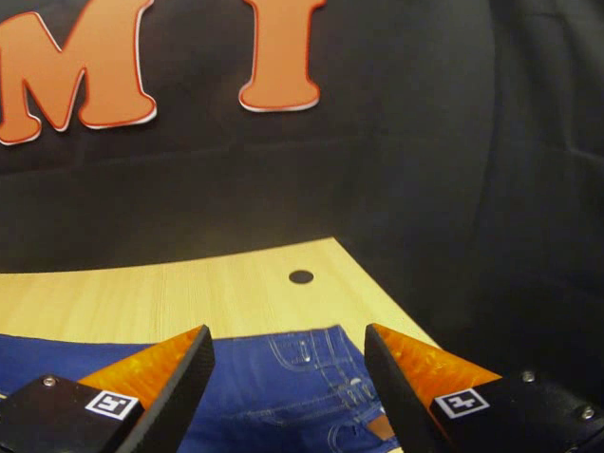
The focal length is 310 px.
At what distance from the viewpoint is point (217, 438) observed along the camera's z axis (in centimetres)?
28.8

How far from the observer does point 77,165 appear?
19.90 inches

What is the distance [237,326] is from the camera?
0.553 meters

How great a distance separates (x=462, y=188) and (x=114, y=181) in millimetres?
865

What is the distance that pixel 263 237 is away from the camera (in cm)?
72.4

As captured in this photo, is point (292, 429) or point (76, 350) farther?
point (76, 350)

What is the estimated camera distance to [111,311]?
1.894 feet

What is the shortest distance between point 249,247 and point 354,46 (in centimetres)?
55.4

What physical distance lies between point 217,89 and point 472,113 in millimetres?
598

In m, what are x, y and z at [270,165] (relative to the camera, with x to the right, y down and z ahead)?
(-0.062, -0.140, 0.617)

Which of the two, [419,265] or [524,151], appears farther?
[419,265]

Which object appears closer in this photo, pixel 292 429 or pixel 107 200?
pixel 292 429

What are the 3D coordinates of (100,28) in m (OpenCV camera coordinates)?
(-0.350, -0.404, 0.359)

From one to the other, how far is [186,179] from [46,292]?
534 millimetres

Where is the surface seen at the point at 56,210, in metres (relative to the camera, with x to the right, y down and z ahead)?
(-0.551, -0.038, 0.545)

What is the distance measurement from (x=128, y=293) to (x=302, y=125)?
58.2 cm

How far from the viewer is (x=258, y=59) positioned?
48.0 cm

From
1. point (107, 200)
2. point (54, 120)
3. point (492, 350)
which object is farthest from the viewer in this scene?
point (492, 350)

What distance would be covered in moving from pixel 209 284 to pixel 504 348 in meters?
0.848

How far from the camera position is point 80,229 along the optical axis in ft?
1.929

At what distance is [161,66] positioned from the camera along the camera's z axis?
1.455 ft

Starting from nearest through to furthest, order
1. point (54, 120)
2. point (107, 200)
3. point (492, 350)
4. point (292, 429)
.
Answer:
point (292, 429) → point (54, 120) → point (107, 200) → point (492, 350)

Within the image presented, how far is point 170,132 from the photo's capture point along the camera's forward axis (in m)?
0.523
